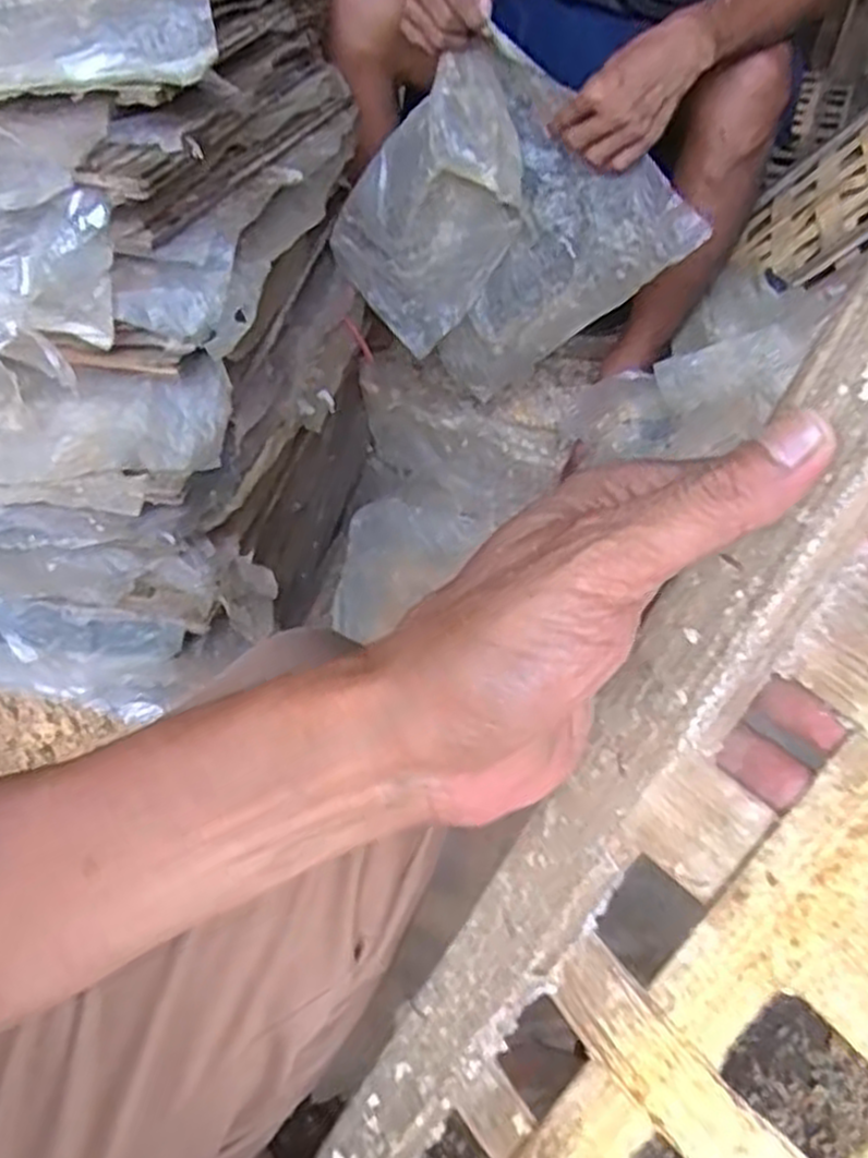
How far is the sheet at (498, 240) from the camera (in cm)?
92.1
